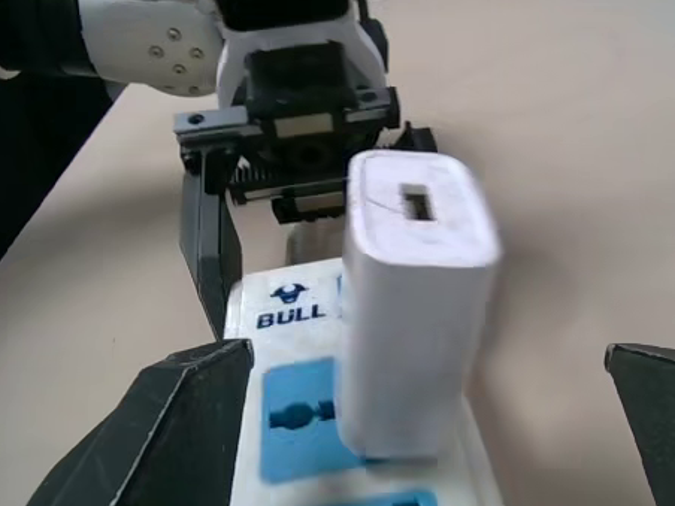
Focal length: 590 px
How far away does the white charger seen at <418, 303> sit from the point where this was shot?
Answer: 8.8 cm
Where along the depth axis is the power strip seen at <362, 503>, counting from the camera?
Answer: 11.3 cm
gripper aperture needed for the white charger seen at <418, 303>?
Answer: 2.2 cm
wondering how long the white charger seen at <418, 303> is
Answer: 6.3 cm
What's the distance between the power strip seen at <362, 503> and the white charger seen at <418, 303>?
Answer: 4.7 cm
